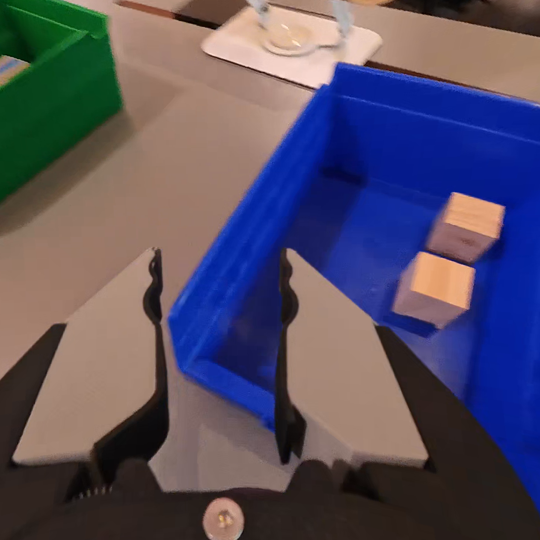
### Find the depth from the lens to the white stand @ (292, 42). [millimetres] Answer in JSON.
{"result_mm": 521}

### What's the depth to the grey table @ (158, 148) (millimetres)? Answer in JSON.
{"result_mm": 407}

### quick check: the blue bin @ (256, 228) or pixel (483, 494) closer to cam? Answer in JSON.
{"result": "pixel (483, 494)"}

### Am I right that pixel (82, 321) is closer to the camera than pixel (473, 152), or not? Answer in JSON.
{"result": true}

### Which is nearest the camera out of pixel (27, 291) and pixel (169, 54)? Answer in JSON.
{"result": "pixel (27, 291)"}

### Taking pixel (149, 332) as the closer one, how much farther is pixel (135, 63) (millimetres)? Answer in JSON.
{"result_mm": 415}

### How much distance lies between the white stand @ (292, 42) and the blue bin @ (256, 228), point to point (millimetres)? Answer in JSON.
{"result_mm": 395}

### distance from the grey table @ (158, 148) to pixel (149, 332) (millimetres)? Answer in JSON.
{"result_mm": 376}

